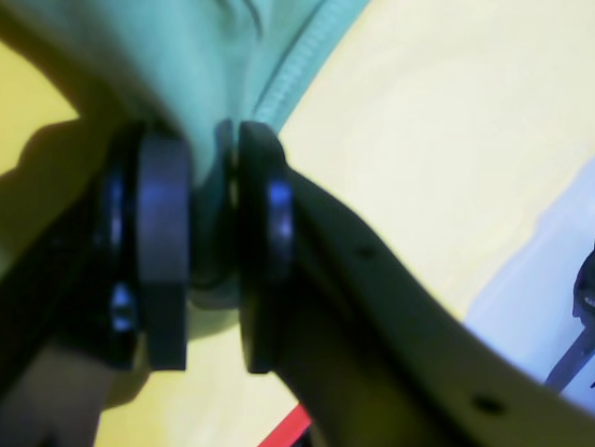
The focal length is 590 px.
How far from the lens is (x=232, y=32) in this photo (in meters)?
0.110

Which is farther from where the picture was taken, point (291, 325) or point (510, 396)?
point (291, 325)

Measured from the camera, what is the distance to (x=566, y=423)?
6.2cm

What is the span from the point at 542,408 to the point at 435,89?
143mm

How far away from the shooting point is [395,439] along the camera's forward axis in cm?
6.8

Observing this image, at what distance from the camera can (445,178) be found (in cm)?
22.4

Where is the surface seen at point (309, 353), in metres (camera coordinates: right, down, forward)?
(0.001, 0.019, 0.087)

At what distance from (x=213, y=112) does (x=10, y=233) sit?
0.046m

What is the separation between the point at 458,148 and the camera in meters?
0.219

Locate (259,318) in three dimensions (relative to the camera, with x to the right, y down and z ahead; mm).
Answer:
(-6, 14, 92)

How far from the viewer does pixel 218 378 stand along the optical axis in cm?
19.0

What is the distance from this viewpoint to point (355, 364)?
0.243ft

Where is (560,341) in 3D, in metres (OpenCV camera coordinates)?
(0.155, 0.070, 0.390)

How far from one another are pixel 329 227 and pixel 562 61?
18.7cm

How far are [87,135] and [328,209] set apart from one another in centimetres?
5.0

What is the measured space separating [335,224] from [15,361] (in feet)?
0.159

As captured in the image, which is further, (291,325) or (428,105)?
(428,105)

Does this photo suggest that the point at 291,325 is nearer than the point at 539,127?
Yes

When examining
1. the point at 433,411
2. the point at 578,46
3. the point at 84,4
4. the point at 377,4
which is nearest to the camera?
the point at 433,411

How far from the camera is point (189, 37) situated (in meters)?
0.099

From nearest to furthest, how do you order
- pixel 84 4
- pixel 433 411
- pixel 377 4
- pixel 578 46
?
pixel 433 411 → pixel 84 4 → pixel 377 4 → pixel 578 46

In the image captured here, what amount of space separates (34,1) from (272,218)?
5.2 cm

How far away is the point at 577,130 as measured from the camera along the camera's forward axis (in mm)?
273
